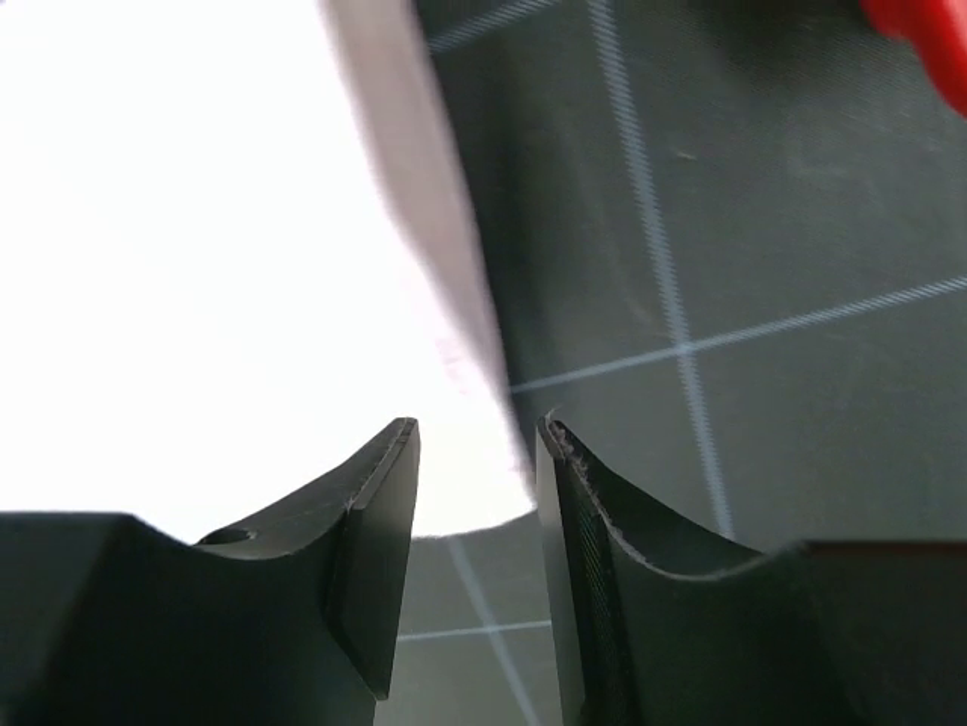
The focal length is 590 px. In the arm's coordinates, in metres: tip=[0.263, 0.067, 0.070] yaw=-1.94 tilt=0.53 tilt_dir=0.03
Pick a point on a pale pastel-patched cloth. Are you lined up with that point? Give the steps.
Pale pastel-patched cloth: at (244, 279)
Spot straight below the gripper: (515, 352)
Error right in the picture ≈ -0.093 m
Error up in the picture ≈ 0.023 m
Picture right, in the arm's axes = (cos(yaw), sin(yaw)) = (cos(-1.94), sin(-1.94)) = (-0.361, -0.933)
Picture up, in the arm's axes = (-sin(yaw), cos(yaw)) = (0.933, -0.361)
Move = error right * picture right + error up * picture up = -0.093 * (-0.361, -0.933) + 0.023 * (0.933, -0.361) = (0.055, 0.078) m
Target = tip + move = (0.263, 0.067) + (0.055, 0.078) = (0.318, 0.145) m
Length of the move = sqrt(0.055^2 + 0.078^2) = 0.095 m
Lined up (within 0.02 m)? 0.095 >= 0.02, so no
